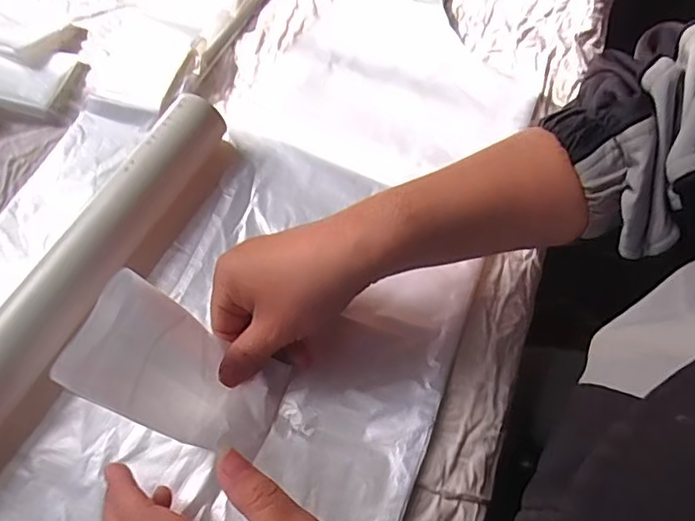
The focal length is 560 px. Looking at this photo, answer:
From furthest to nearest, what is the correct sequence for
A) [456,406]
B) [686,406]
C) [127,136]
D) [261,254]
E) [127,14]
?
1. [127,14]
2. [127,136]
3. [456,406]
4. [261,254]
5. [686,406]

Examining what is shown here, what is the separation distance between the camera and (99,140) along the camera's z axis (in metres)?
0.41

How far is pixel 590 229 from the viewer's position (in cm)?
31.4

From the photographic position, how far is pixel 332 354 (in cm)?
34.6

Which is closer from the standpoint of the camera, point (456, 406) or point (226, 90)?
point (456, 406)

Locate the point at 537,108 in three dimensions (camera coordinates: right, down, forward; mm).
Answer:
(153, -122, 446)

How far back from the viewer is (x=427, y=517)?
309mm

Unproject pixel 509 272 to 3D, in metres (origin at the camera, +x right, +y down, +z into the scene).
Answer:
(0.111, 0.009, 0.381)

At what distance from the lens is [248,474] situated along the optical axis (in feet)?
0.80

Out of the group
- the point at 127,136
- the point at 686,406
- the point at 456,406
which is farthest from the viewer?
the point at 127,136

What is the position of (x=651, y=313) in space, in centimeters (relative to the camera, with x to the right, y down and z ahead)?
(15.2, 2.6, 27.6)

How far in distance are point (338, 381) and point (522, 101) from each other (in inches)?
10.24

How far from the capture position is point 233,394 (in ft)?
1.06

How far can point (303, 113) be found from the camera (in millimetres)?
430

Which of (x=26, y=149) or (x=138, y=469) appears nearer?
(x=138, y=469)

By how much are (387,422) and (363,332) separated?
0.06 meters

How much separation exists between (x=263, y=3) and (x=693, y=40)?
1.133ft

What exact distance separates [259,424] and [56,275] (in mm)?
146

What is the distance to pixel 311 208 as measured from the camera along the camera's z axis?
394mm

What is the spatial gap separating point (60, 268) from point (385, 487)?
0.23 metres

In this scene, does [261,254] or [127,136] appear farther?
[127,136]

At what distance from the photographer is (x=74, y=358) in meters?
0.25

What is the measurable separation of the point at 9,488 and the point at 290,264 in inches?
7.75
